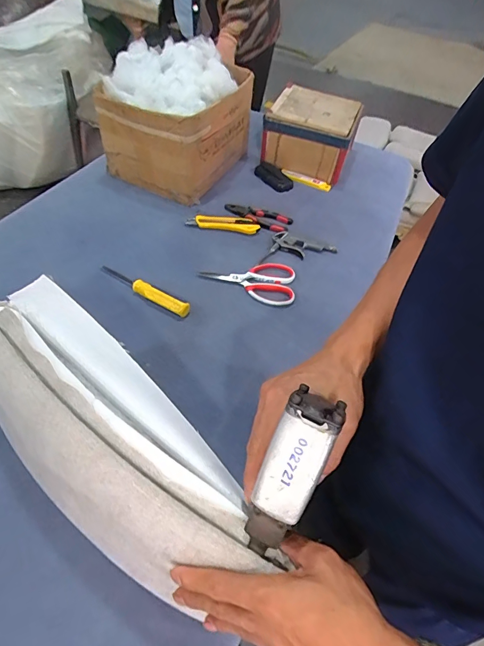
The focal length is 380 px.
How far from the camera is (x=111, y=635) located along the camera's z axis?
0.409 m

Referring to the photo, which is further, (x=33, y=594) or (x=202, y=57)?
(x=202, y=57)

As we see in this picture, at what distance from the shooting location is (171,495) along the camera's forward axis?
0.323 metres

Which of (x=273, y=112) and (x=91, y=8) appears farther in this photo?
(x=91, y=8)

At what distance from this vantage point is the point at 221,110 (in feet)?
2.593

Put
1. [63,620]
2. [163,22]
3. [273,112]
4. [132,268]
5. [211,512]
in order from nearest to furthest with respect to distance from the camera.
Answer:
[211,512], [63,620], [132,268], [273,112], [163,22]

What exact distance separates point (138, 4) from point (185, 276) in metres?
1.487

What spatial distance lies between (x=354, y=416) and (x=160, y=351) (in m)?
0.393

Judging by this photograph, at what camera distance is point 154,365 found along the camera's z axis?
0.622 m

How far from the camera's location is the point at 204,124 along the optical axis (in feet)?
2.505

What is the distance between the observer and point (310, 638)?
10.26 inches

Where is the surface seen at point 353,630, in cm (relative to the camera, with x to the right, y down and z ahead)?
(7.4, 20.3, 25.4)

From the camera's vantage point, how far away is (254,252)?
0.794 metres

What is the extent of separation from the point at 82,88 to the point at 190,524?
2.017 meters

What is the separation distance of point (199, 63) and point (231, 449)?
770mm

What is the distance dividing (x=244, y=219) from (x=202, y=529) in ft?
2.188

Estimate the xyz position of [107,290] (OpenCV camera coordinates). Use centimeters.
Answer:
(-25.2, -6.1, 72.0)

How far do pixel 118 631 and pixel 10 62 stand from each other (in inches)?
88.12

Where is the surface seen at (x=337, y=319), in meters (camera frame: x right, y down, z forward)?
(0.183, -0.007, 0.734)

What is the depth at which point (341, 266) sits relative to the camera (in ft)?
2.661

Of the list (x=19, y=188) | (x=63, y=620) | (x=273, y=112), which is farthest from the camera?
(x=19, y=188)

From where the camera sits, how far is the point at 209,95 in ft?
2.505

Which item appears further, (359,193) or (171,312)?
(359,193)
